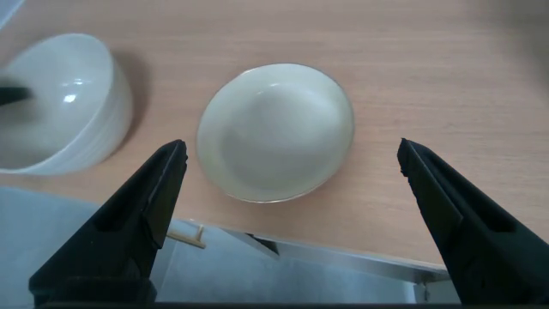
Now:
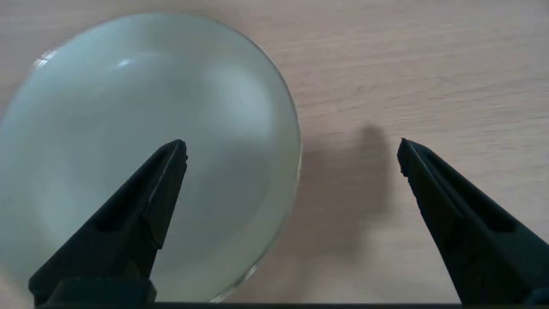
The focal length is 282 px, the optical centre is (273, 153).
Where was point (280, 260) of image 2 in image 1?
[328, 201]
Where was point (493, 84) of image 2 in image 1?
[484, 131]
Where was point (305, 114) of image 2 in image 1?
[359, 129]
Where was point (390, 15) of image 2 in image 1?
[425, 83]
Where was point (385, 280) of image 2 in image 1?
[388, 224]
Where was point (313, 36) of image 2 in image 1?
[374, 88]
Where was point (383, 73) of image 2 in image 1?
[412, 114]
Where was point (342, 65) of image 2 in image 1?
[388, 106]
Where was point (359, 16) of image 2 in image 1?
[405, 81]
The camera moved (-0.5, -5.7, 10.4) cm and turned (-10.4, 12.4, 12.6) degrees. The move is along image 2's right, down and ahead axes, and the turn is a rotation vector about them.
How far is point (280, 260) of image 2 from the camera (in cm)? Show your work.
Match in image 1: (328, 201)
Lens distortion: small
Corrected for the turn = (328, 201) rotated by (10.4, -12.4, -12.6) degrees = (270, 143)
Disparity in y = 143 - 260 = -117 px
Pixels from centre = 143 - 153 = -10 px
Depth = (focal length * move down - pixels from centre * move ahead) / disparity = (282 * (-5.7) - (-10) * 10.4) / (-117) = (-1607.4 - (-104)) / (-117) = -1503.4 / (-117) = 12.8 cm
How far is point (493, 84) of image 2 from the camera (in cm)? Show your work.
Match in image 1: (484, 131)
Lens distortion: small
Corrected for the turn = (484, 131) rotated by (10.4, -12.4, -12.6) degrees = (394, 48)
Disparity in x = 394 - 493 = -99 px
Pixels from centre = 394 - 273 = 121 px
Depth = (focal length * move right - pixels from centre * move ahead) / disparity = (282 * (-0.5) - 121 * 10.4) / (-99) = (-141 - 1258.4) / (-99) = -1399.4 / (-99) = 14.1 cm
